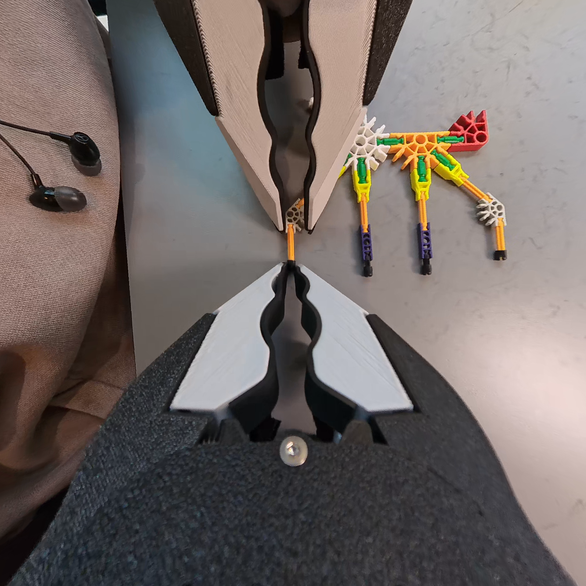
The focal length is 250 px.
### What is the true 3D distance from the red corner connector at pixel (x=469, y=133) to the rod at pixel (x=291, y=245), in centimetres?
About 13.4 cm, straight-line.

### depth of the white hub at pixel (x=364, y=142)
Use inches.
Close to 6.1 in.

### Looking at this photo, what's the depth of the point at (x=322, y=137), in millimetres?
I'd estimate 112 mm.

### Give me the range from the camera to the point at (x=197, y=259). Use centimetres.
Around 15.6 cm.

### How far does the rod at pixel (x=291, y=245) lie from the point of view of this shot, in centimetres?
I'd estimate 15.2 cm.

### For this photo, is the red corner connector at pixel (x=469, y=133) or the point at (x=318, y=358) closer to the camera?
The point at (x=318, y=358) is closer.

